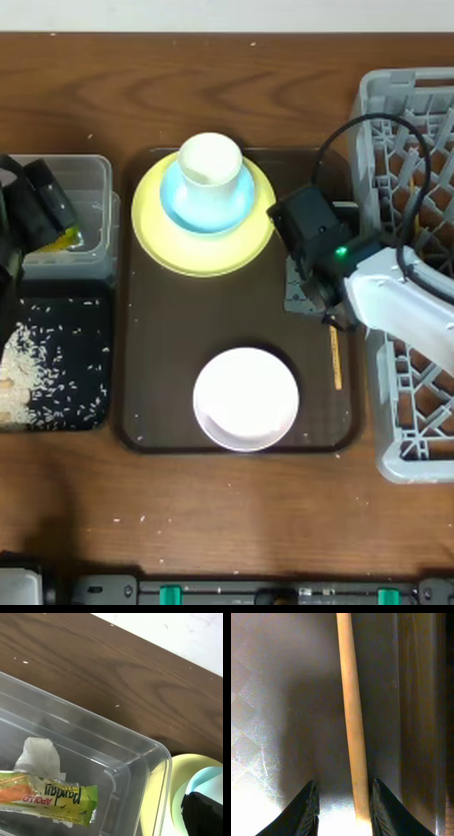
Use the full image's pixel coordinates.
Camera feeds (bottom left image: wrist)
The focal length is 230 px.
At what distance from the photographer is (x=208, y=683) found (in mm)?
461

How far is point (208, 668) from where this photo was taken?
47.6 centimetres

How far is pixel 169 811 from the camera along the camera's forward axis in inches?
12.67

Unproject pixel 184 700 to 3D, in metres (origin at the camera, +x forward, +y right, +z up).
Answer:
(0.422, 0.127, 0.043)

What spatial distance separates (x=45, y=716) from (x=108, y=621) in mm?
277

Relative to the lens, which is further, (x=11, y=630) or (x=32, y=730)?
(x=11, y=630)

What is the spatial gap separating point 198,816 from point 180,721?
322 millimetres

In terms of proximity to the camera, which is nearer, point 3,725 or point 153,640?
point 3,725

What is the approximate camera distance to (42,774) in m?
0.253

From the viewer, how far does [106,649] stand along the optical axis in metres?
0.413

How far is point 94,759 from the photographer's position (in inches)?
12.19

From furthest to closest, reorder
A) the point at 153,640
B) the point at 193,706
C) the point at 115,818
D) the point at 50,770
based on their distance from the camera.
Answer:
the point at 153,640 > the point at 193,706 > the point at 115,818 > the point at 50,770

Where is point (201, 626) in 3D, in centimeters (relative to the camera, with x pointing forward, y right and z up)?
(41.0, 15.1, 16.8)

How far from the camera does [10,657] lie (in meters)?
0.340

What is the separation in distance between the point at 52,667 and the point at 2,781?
20.2 centimetres

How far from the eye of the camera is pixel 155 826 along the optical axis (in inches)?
8.11

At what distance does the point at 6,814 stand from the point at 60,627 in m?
0.321
